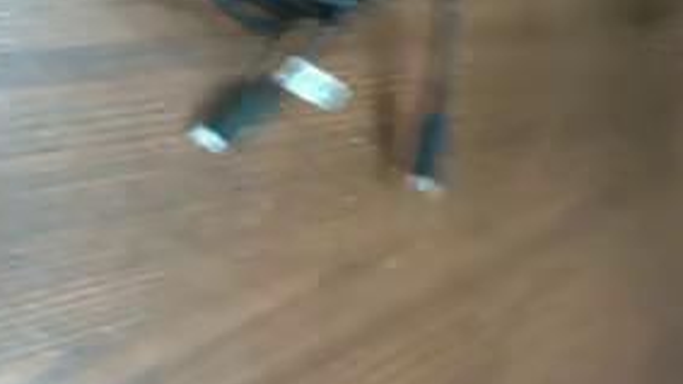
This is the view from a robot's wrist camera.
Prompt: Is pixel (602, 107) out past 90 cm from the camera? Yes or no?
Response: no

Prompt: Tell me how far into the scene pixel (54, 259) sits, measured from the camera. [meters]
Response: About 0.233 m.

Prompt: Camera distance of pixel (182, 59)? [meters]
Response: It's about 0.247 m away.

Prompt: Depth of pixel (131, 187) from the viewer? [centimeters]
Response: It's 24.4 cm away.

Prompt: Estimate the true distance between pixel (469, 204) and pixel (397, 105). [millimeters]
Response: My estimate is 60 mm.

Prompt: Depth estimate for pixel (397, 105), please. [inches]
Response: It's about 11.9 in away.

